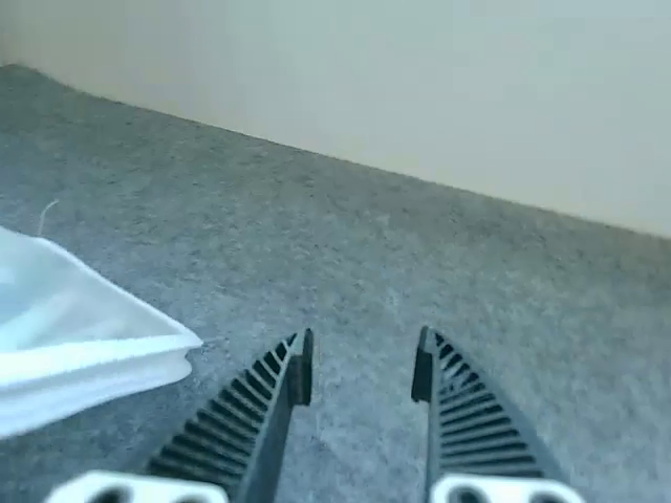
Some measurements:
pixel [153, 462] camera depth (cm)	7.8
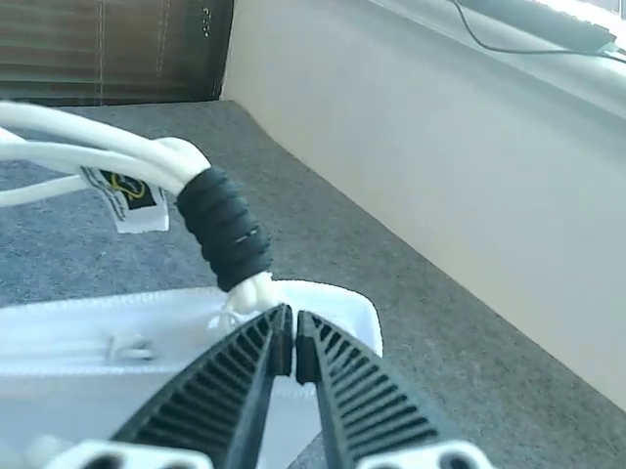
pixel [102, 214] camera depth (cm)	42.2
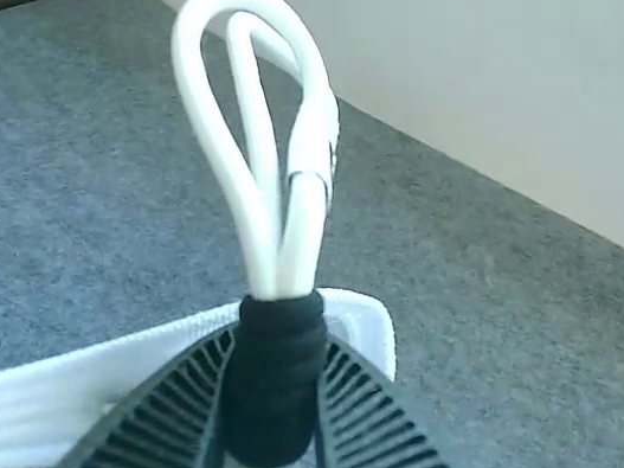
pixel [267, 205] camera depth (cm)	9.2
